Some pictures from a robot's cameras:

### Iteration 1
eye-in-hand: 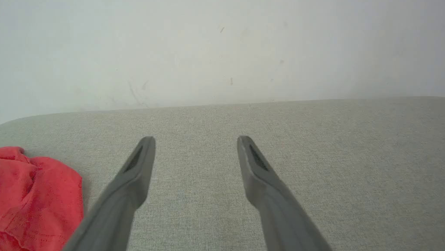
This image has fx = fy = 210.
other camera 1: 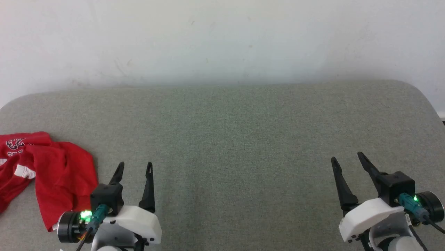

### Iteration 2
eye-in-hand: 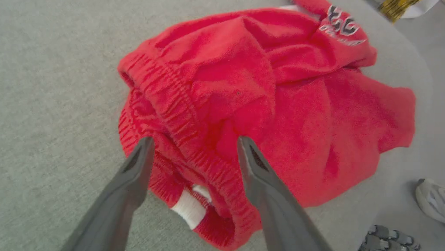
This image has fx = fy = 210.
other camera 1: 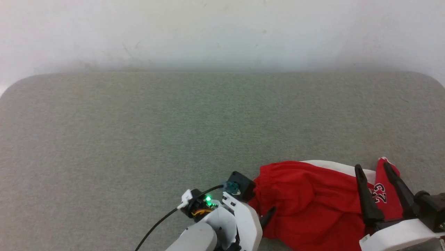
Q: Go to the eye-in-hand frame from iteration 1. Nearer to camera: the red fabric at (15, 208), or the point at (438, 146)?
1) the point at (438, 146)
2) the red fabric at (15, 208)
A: 2
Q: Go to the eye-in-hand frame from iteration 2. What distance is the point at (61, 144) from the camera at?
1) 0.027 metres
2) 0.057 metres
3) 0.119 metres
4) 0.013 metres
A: 3
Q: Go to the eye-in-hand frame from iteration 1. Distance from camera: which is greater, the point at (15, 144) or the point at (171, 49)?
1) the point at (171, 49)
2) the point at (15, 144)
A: 1
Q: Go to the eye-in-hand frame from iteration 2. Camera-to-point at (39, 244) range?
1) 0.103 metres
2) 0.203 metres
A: 1
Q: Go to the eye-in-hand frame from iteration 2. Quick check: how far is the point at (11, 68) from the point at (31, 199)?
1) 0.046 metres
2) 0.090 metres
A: 2
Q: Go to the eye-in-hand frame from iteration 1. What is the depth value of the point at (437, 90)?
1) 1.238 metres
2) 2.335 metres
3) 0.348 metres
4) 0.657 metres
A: 4
